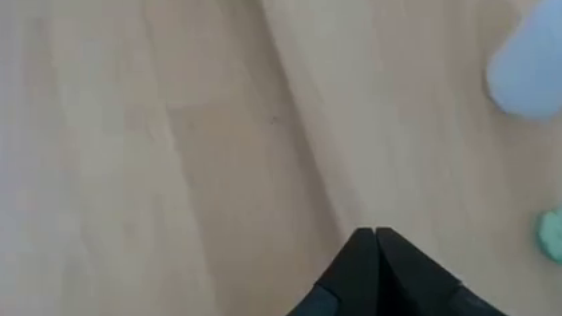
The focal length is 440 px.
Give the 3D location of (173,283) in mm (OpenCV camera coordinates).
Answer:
(-47, 56, 200)

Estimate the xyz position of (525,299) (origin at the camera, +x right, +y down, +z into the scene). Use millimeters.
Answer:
(88, 51, 145)

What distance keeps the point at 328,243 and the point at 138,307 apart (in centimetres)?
8.8

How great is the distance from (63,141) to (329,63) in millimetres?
134

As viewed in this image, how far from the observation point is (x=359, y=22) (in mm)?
180

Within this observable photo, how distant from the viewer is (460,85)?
169 mm

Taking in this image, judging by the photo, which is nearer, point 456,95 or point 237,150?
point 456,95

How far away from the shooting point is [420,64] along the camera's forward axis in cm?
17.3

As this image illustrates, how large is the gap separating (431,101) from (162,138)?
0.127m

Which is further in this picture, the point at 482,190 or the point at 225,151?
the point at 225,151

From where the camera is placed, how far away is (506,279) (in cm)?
14.8

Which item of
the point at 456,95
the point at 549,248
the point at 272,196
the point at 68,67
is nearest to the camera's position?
the point at 549,248

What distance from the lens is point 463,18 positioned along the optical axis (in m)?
0.177

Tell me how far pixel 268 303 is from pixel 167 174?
0.250 feet

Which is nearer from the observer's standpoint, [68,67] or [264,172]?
[264,172]

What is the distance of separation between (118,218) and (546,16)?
0.191 meters

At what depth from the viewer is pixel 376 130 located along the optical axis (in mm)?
167

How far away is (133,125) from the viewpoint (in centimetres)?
22.1

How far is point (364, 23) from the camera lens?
17.9 cm

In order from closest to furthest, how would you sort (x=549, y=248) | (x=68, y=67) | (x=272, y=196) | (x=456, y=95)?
(x=549, y=248) < (x=456, y=95) < (x=272, y=196) < (x=68, y=67)

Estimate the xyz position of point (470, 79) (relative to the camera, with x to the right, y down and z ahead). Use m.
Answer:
(0.077, -0.032, 0.169)

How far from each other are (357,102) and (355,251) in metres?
0.095

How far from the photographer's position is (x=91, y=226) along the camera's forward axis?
209 mm
